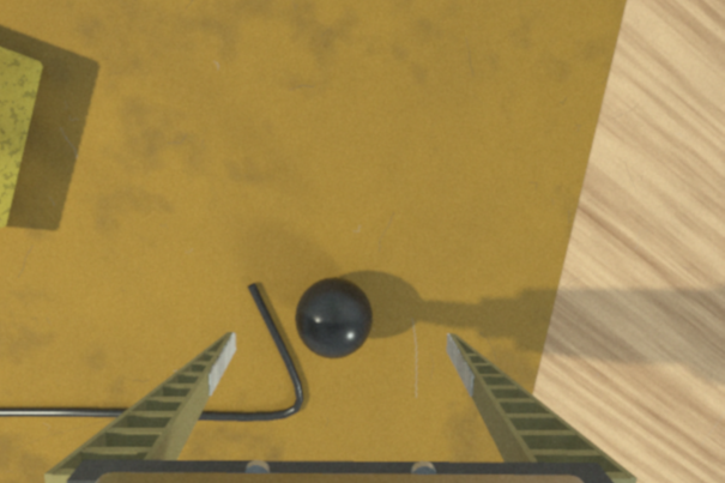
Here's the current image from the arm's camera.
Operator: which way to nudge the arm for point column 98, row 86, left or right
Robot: Left
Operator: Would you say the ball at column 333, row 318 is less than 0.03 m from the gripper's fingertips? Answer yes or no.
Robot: Yes
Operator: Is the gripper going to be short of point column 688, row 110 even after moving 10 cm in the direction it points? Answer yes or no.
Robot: No
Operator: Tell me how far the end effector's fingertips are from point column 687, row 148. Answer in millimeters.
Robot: 208 mm
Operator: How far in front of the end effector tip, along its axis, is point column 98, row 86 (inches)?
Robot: 2.2 in
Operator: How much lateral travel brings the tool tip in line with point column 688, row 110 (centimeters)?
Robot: 18.2 cm to the right
